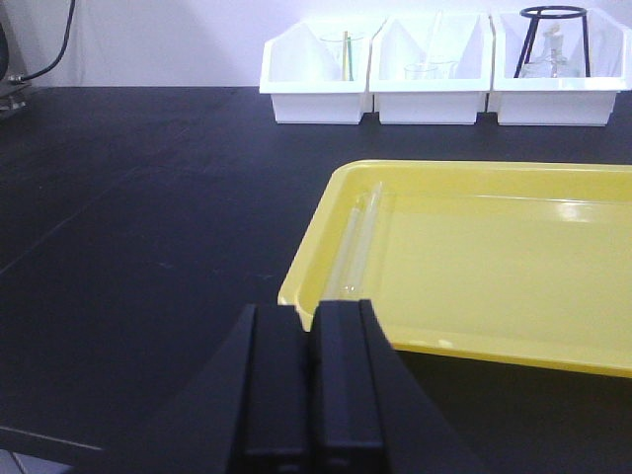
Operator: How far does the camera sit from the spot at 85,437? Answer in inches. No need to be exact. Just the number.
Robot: 11
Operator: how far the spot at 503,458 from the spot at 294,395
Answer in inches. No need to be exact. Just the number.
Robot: 9
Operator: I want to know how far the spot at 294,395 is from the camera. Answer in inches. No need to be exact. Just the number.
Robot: 3
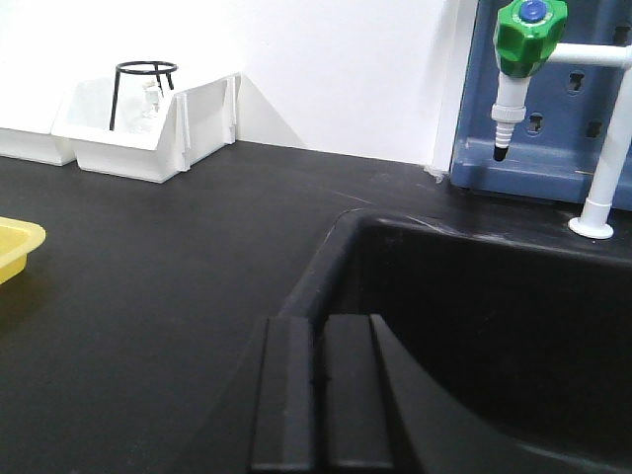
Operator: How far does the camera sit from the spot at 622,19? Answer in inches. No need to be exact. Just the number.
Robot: 23
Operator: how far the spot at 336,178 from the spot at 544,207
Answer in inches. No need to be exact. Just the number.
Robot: 10
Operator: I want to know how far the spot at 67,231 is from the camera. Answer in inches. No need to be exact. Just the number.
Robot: 20
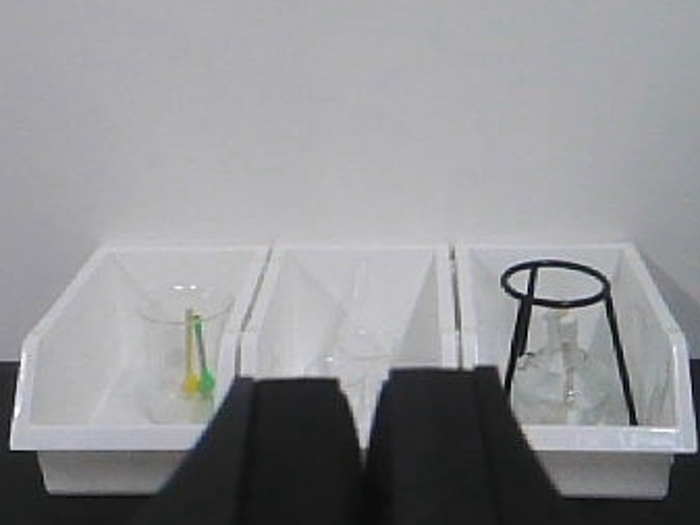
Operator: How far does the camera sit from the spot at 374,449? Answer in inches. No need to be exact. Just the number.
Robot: 4
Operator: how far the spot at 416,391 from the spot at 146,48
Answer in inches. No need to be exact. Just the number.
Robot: 30
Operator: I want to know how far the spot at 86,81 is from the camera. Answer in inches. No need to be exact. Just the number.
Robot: 33
